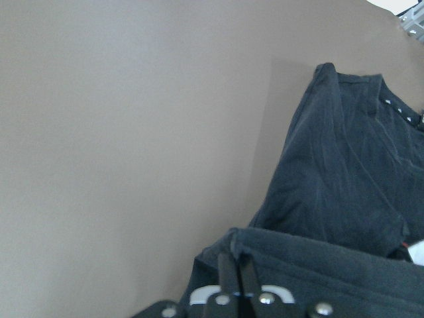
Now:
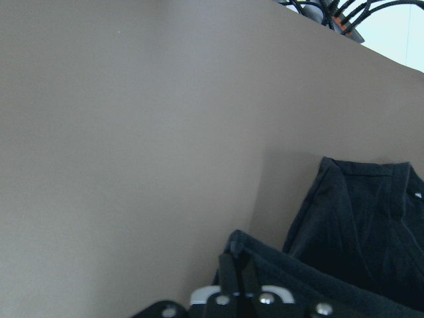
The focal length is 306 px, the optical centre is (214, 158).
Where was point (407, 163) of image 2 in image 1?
[380, 74]
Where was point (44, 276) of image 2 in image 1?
[112, 134]
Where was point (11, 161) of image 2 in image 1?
[76, 49]
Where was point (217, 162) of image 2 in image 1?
[236, 64]
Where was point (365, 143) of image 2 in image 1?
[348, 60]
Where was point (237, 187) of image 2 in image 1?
[253, 83]
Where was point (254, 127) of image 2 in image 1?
[263, 40]
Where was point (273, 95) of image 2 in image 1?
[277, 17]
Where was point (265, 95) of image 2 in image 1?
[270, 17]
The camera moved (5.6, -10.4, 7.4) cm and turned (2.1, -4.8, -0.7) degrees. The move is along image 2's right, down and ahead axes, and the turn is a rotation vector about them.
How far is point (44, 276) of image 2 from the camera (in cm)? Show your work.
Same point in image 1: (112, 134)
Lens distortion: small
With the camera's turn undone = (112, 134) rotated by (-2.1, 4.8, 0.7) degrees = (140, 145)
Parallax in y = 145 - 276 = -131 px
Pixels from centre = 145 - 158 = -13 px
Depth = (focal length × move down - pixels from centre × move ahead) / parallax = (306 × (-10.4) - (-13) × 7.4) / (-131) = (-3182.4 - (-96.2)) / (-131) = -3086.2 / (-131) = 23.6 cm
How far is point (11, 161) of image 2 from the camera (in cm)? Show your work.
Same point in image 1: (76, 49)
Lens distortion: small
With the camera's turn undone = (76, 49) rotated by (-2.1, 4.8, 0.7) degrees = (108, 63)
Parallax in y = 63 - 161 = -98 px
Pixels from centre = 63 - 158 = -95 px
Depth = (focal length × move down - pixels from centre × move ahead) / parallax = (306 × (-10.4) - (-95) × 7.4) / (-98) = (-3182.4 - (-703)) / (-98) = -2479.4 / (-98) = 25.3 cm
